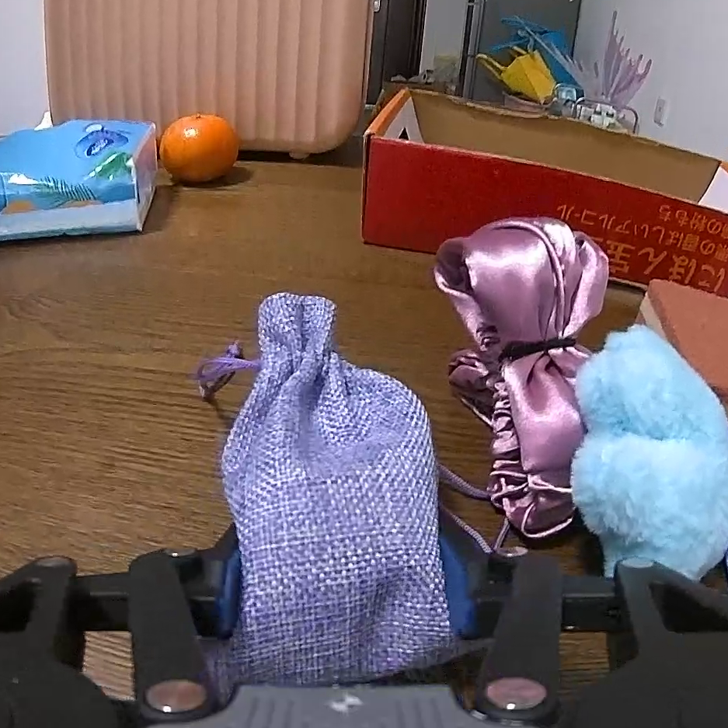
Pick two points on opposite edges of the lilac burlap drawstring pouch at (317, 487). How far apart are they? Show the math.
Physical span: about 5.0 cm
Edge pixels: (225, 493), (436, 480)
Span in the image = sqrt((436 - 225)^2 + (493 - 480)^2) = 211 px
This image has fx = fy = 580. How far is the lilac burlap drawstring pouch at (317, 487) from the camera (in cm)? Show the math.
Distance from the camera = focal length * physical span / span in the image = 580 * 5.0 / 211 = 13.7 cm
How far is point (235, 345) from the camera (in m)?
0.26
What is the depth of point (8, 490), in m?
0.18
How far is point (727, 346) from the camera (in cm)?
23.5
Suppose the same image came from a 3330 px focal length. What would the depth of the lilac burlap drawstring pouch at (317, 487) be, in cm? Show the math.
Distance from the camera = focal length * physical span / span in the image = 3330 * 5.0 / 211 = 78.9 cm
